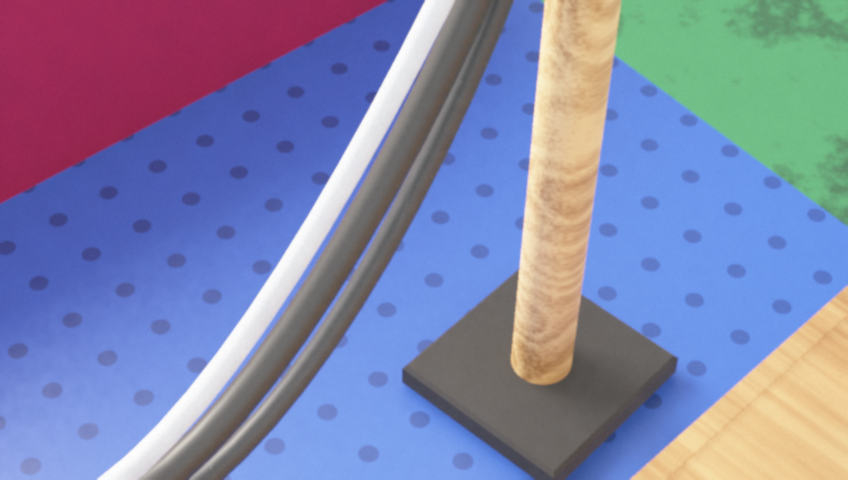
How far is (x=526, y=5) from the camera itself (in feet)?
3.462

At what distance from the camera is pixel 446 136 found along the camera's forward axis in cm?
64.6

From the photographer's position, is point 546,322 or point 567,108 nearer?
point 567,108

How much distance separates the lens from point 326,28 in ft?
3.384

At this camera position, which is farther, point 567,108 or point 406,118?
point 567,108

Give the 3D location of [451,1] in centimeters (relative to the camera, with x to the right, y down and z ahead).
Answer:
(0.9, -8.2, 59.6)

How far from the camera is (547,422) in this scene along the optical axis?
825mm

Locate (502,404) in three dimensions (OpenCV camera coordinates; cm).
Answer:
(3.8, 7.9, 83.1)

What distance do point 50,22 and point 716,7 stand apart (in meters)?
1.508

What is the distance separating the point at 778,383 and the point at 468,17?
0.167 metres

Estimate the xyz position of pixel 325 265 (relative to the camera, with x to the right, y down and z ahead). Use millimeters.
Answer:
(-36, 9, 634)

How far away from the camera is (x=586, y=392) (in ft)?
2.747

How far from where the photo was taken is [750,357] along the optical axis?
0.873 meters

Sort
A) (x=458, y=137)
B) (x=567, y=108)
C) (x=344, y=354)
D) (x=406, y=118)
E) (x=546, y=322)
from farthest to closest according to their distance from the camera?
(x=458, y=137), (x=344, y=354), (x=546, y=322), (x=567, y=108), (x=406, y=118)

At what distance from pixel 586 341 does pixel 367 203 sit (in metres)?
0.258

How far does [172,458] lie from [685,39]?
168.5 centimetres

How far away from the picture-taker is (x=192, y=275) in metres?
0.902

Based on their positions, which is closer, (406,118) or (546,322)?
(406,118)

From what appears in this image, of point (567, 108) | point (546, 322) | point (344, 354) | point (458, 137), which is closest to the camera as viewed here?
point (567, 108)

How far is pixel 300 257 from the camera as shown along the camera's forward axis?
61.1 cm

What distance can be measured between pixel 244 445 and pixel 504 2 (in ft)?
0.627

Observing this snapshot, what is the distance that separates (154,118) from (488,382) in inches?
10.49

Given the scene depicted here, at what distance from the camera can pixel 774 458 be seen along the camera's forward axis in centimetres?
57.4
